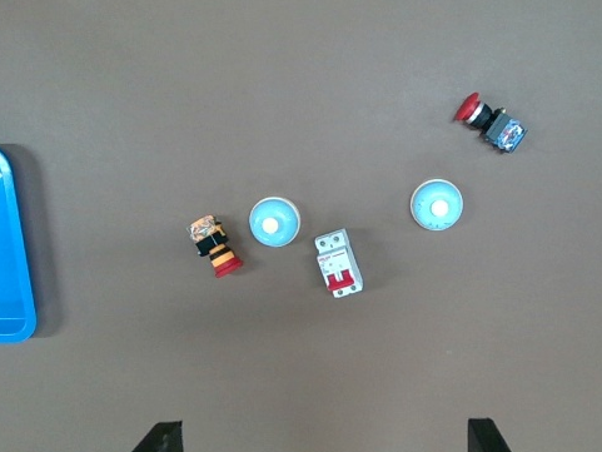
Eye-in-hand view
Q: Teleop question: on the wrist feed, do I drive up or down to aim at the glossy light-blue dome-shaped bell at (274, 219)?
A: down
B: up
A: B
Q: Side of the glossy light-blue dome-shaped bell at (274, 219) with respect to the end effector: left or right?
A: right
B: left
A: B
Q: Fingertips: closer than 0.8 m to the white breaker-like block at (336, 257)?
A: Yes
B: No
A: A
